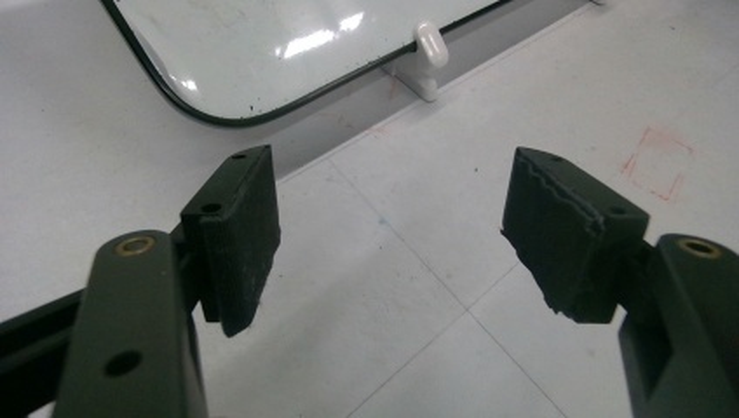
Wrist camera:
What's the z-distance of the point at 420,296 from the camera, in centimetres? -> 14.6
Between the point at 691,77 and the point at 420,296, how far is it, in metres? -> 0.230
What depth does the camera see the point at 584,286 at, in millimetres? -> 81
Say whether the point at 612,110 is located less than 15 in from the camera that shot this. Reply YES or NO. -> YES
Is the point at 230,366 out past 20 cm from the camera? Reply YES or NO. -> NO
